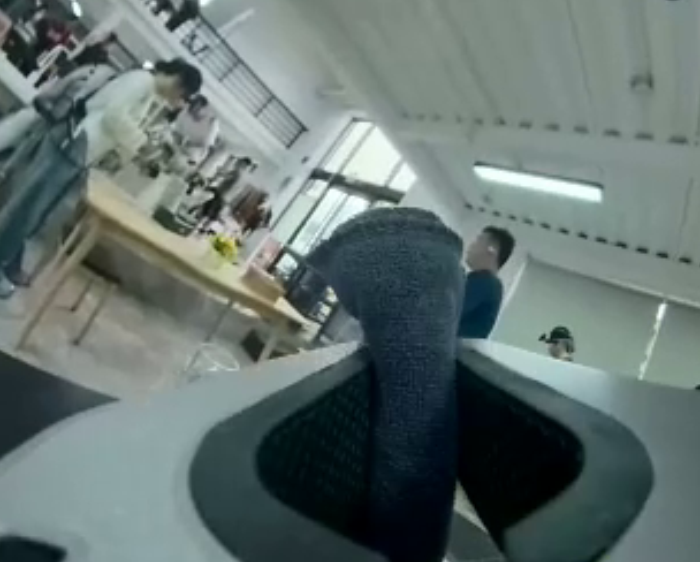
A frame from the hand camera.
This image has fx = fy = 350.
(1) How far off is pixel [572, 279] from whoever took this picture?
Solution: 3.88 m
(2) Let me know the depth of pixel [113, 14].
Solution: 5.16 m
(3) I need to know: is pixel [337, 49] nearer the camera than pixel [569, 120] is? Return a boolean.
Solution: False
(4) How far back from the lens is pixel [404, 132]?
Solution: 3.50 m
(5) How far apart are pixel [572, 279] and pixel [113, 14] in real space, point to point?
Solution: 9.44 m
(6) Is pixel [652, 222] more than 2 m from where the picture was taken? Return a boolean.
Solution: True
